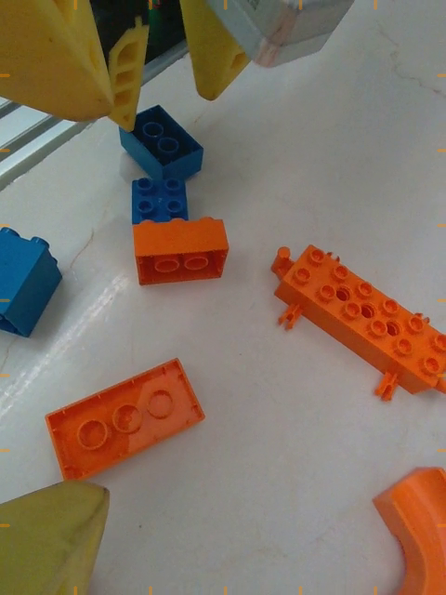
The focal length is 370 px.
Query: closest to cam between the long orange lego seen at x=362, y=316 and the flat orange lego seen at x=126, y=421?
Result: The flat orange lego
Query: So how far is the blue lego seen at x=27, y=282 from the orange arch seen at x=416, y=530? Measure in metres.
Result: 0.209 meters
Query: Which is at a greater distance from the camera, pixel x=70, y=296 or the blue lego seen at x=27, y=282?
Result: Pixel x=70, y=296
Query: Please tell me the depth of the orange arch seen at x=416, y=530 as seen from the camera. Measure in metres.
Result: 0.161 meters
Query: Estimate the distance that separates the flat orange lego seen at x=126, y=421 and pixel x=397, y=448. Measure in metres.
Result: 0.137 meters
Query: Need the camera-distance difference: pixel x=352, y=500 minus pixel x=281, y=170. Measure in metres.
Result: -0.088 meters
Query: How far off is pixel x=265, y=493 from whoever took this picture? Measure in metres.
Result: 0.170 meters
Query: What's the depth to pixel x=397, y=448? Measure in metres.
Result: 0.187 meters
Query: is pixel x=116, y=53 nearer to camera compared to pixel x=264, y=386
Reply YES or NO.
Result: YES
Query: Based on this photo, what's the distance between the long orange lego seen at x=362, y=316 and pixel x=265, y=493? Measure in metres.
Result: 0.102 meters
